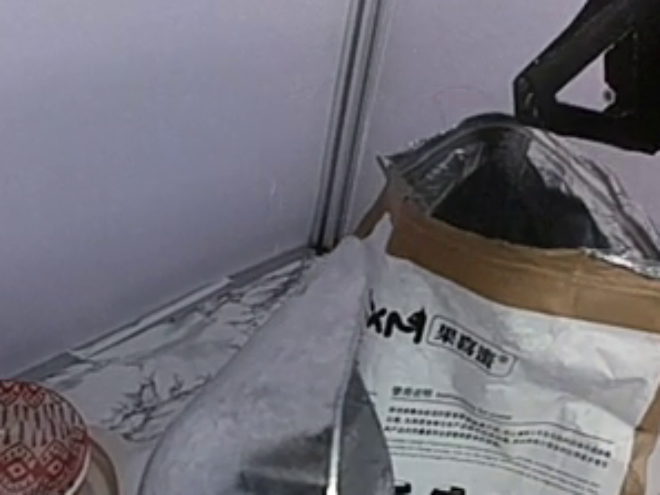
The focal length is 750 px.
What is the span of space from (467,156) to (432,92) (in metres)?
0.459

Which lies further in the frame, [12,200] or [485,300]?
[12,200]

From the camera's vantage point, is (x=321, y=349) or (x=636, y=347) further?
(x=636, y=347)

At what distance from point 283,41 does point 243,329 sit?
311 mm

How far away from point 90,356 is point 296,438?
0.634 m

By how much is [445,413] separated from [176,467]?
0.823 feet

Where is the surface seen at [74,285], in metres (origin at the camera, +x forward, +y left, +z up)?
(0.686, 0.243, -0.033)

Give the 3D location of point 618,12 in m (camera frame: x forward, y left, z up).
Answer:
(0.227, -0.094, 0.079)

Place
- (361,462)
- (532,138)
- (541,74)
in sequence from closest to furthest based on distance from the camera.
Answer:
(361,462) → (541,74) → (532,138)

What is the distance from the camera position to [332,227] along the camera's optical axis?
3.240 feet

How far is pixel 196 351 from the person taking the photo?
2.373 feet

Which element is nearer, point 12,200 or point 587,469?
point 587,469

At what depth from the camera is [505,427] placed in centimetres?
33.6

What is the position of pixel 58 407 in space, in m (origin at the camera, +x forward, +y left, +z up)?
(0.505, 0.195, -0.112)

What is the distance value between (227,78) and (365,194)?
0.275 m

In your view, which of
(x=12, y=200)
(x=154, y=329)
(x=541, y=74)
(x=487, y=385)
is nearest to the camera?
(x=541, y=74)

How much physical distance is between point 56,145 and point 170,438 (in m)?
0.552

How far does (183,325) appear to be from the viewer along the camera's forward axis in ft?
2.487

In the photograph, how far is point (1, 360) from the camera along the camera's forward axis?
64.2 cm

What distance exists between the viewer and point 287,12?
0.781 m

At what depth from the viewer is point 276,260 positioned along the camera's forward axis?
0.909 metres

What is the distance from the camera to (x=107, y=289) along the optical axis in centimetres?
72.4

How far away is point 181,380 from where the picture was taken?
680mm
